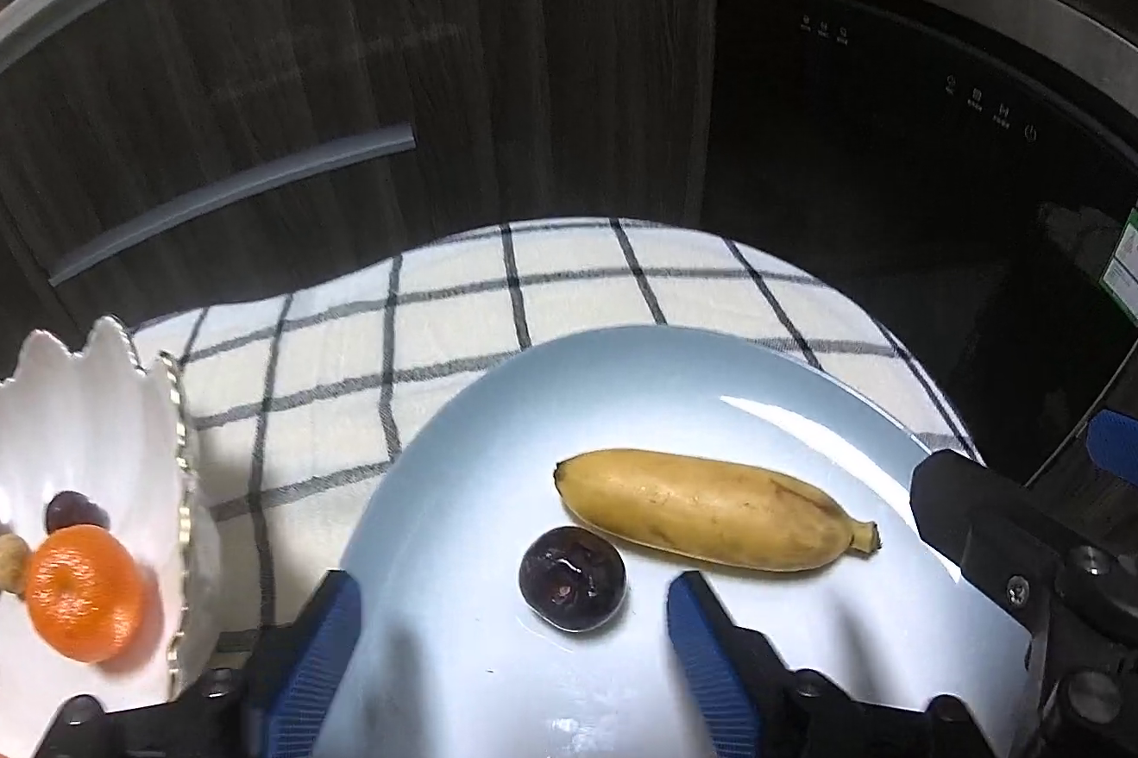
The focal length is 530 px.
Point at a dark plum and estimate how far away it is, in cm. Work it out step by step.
Location: (572, 578)
Opposite edges: (523, 555), (621, 604)
Size in pixels = √((621 − 523)² + (604 − 555)²) = 110 px
Real size ≈ 3.0 cm
Distance = focal length × real size ÷ size in pixels = 530 × 3.0 ÷ 110 = 14.5 cm
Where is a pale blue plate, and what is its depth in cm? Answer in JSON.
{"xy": [822, 408], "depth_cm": 16.8}
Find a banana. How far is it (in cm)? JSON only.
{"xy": [710, 511], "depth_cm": 14.0}
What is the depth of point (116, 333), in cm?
16.4
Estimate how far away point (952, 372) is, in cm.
36.0
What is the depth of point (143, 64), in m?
0.391
